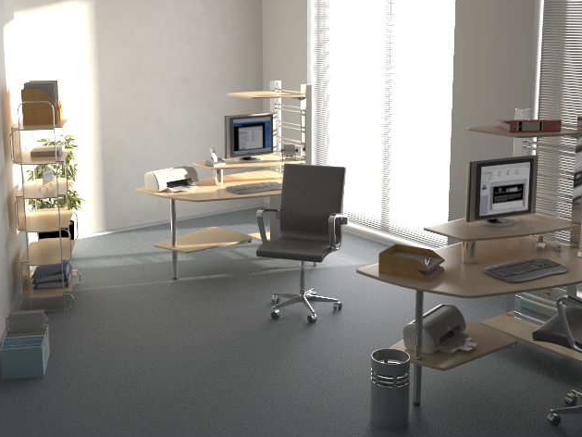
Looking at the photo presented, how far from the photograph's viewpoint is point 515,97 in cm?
639

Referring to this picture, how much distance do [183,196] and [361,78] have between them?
2455 mm

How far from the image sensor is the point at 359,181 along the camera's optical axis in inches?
322

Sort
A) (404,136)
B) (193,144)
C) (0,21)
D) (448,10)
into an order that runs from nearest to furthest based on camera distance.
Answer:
(0,21) < (448,10) < (404,136) < (193,144)

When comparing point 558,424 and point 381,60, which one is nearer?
point 558,424

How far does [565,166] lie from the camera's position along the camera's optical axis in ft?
20.4

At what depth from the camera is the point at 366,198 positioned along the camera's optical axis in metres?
8.27

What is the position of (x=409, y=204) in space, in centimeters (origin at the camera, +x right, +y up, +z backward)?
(110, 14, -764)

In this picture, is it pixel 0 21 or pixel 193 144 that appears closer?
pixel 0 21

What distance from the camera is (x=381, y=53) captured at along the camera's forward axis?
761 centimetres

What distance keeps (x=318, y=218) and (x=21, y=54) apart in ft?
10.9

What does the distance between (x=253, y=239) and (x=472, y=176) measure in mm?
3496

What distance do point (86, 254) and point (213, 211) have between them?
1810mm

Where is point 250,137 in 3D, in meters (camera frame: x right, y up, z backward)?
(-0.36, 0.71, -7.18)

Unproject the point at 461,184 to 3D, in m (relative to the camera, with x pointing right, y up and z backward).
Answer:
(1.45, 0.29, -6.99)

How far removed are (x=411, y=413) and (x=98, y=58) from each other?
4890mm

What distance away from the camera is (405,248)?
190 inches

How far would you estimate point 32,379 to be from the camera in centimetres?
508

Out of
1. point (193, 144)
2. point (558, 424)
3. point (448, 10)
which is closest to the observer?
point (558, 424)

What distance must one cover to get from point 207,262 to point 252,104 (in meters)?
2.41

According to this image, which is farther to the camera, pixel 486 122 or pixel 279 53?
pixel 279 53

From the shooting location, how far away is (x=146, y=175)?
681 centimetres

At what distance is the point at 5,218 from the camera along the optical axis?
5.90 metres
